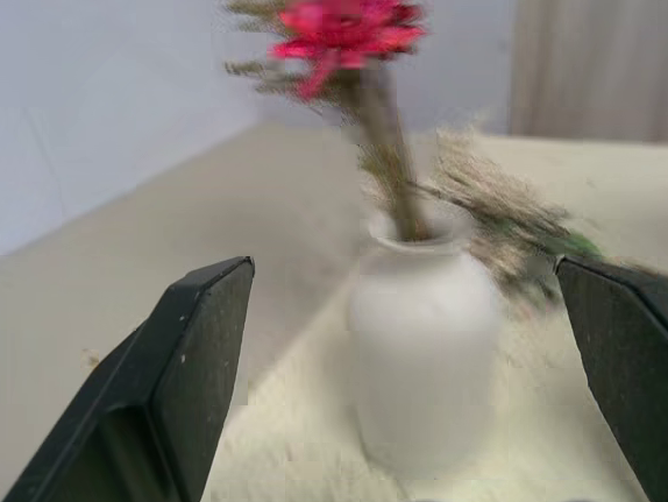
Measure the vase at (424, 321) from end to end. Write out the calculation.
Physical size ≈ 13.1 cm
Edge pixels: (424, 203), (424, 475)
Size in pixels = 475 - 203 = 272 px
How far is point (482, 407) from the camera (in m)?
0.221
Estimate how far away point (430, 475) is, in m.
0.222
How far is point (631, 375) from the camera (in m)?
0.077
